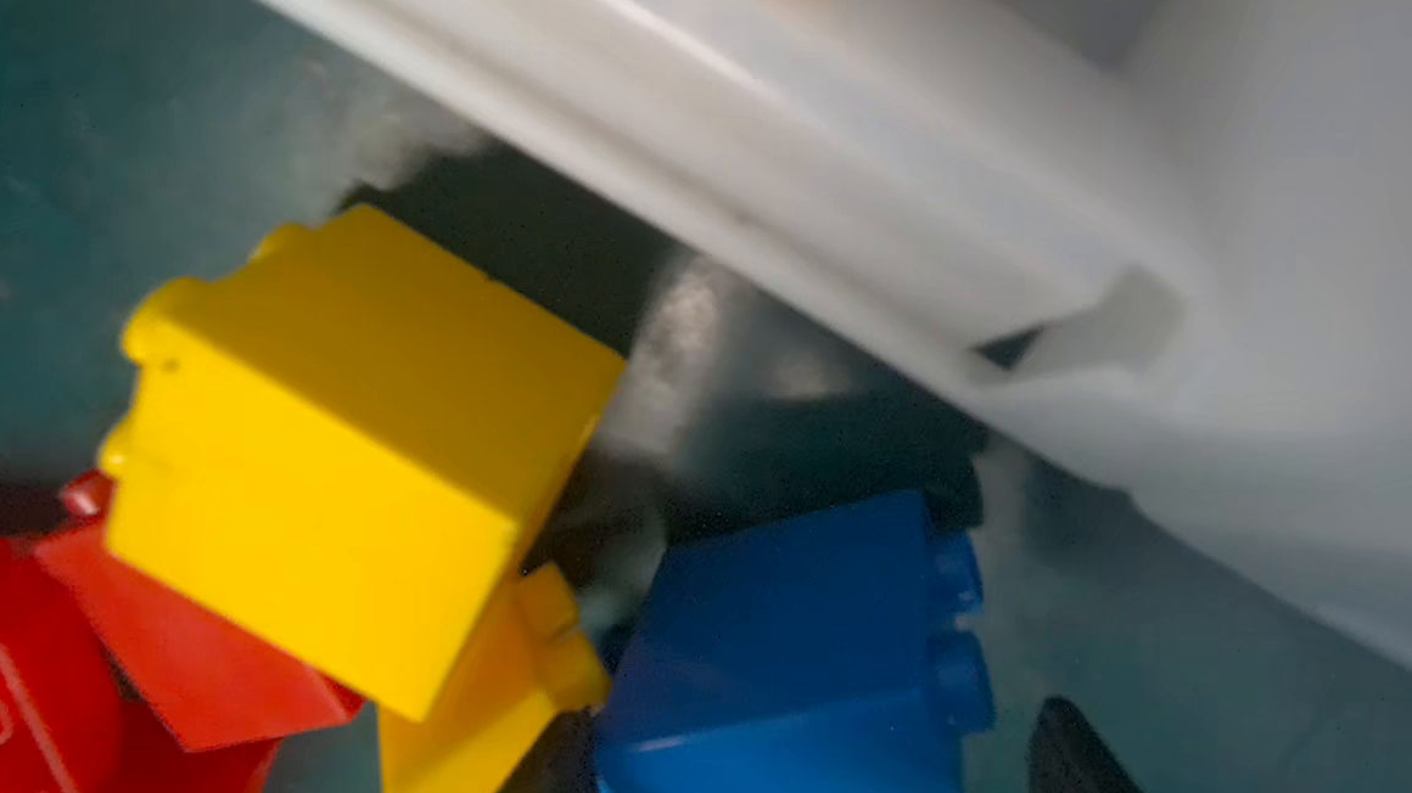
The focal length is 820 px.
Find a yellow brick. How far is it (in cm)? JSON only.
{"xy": [526, 679], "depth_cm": 9.9}
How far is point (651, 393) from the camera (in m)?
0.109
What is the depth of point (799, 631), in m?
0.093
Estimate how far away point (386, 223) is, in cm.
9.9
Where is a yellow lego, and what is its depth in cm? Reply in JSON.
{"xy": [340, 455], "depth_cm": 7.9}
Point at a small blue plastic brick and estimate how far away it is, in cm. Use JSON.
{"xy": [802, 689], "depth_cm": 8.6}
